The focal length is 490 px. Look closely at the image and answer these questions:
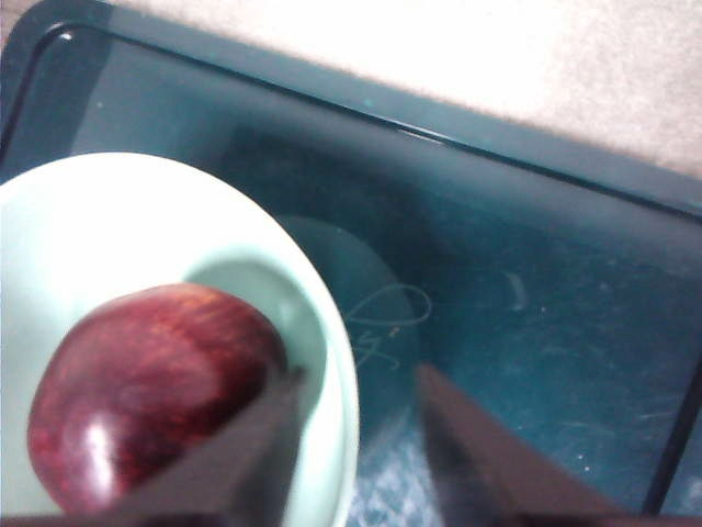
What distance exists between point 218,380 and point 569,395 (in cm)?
9.7

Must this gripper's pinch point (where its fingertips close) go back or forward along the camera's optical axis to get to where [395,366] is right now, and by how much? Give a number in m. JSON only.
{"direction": "forward", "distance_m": 0.029}

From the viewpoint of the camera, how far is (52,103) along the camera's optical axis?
182 millimetres

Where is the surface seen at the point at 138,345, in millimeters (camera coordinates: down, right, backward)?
(18, -48, -108)

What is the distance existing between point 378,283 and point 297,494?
6.4 cm

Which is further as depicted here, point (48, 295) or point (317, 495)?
point (48, 295)

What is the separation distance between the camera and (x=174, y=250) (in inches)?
5.30

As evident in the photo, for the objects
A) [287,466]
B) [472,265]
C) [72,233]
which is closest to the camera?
[287,466]

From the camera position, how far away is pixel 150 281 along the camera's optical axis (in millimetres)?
142

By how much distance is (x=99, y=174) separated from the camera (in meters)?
0.116

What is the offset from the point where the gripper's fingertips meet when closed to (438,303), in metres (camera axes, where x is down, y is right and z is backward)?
(-0.017, 0.023, -0.028)

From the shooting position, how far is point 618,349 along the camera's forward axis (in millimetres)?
140

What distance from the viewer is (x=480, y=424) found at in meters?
0.090

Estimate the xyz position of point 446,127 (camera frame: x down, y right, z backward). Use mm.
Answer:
(-41, 26, -150)

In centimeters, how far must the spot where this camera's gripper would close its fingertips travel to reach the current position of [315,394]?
1.3

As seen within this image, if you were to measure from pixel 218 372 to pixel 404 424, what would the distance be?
6.5cm

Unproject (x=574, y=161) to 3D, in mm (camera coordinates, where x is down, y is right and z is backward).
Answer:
(-29, 61, -142)

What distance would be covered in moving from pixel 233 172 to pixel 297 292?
60mm

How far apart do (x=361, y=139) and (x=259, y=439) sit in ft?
0.334

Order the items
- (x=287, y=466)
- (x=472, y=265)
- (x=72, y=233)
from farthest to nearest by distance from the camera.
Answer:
(x=472, y=265), (x=72, y=233), (x=287, y=466)

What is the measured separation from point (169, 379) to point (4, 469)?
74mm

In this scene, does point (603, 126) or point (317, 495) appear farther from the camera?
point (603, 126)

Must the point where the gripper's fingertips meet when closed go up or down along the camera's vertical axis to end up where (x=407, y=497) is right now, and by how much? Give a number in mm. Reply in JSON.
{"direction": "down", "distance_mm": 41}

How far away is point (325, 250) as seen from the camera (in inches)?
6.26

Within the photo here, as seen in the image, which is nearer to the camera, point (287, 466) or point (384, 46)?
point (287, 466)

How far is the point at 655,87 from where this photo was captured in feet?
0.473

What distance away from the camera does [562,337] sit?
143 mm
